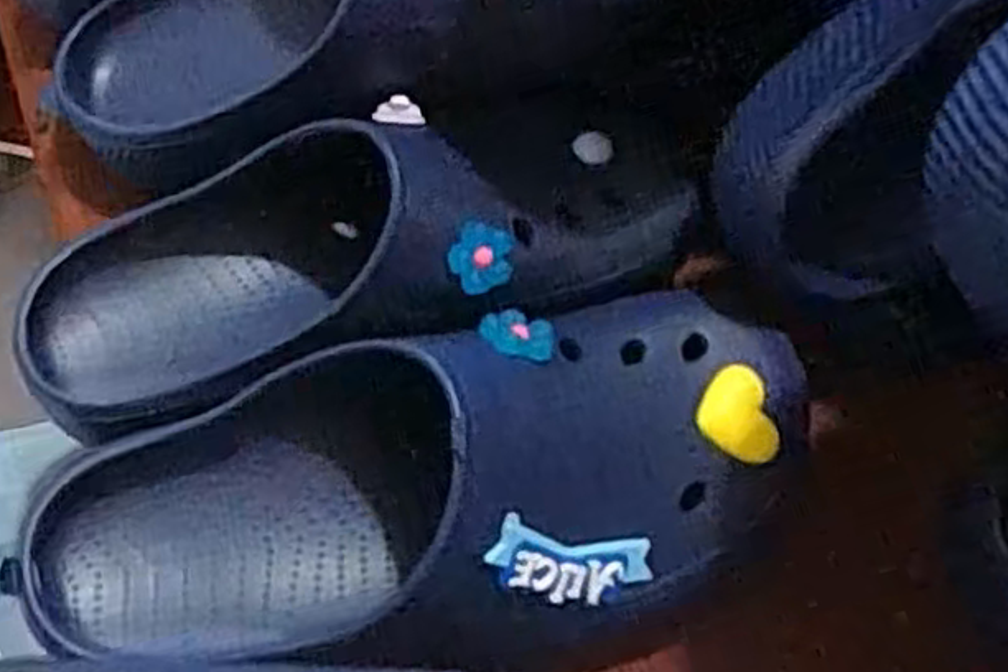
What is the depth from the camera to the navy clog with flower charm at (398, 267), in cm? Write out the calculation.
Edge pixels: (14, 344), (685, 152)
Real span parallel to the image plane ≈ 25.3 cm
Span in pixels = √((685 − 14)² + (344 − 152)²) = 698 px
Focal length ≈ 1100 px
Depth = focal length × real span ÷ span in pixels = 1100 × 25.3 ÷ 698 = 39.9 cm
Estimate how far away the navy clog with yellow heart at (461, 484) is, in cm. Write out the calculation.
Edge pixels: (20, 586), (806, 449)
Real span parallel to the image plane ≈ 25.8 cm
Span in pixels = √((806 − 20)² + (586 − 449)²) = 798 px
Depth = focal length × real span ÷ span in pixels = 1100 × 25.8 ÷ 798 = 35.6 cm
